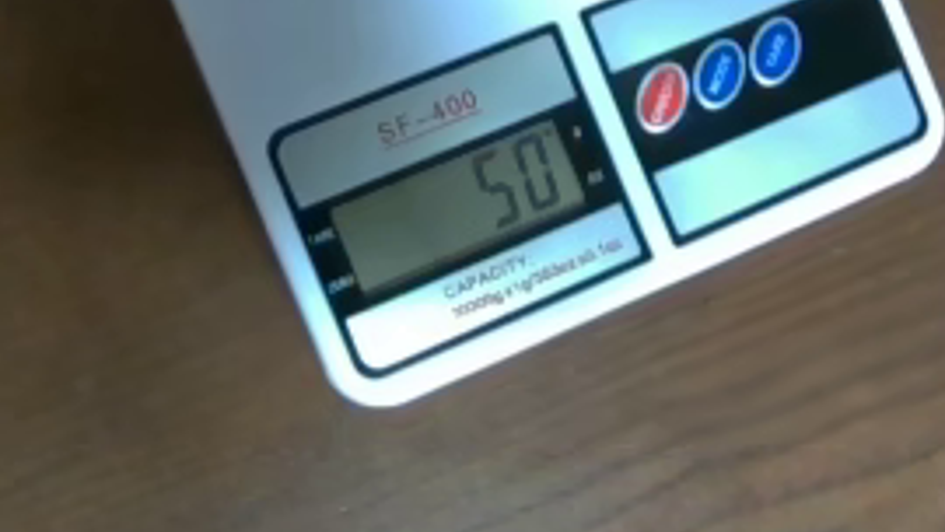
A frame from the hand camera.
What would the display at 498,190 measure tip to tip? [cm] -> about 5.1 cm
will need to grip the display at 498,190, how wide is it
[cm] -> about 2.0 cm
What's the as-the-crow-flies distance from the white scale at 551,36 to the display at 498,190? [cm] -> about 3.5 cm
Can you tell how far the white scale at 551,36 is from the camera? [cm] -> about 24.7 cm
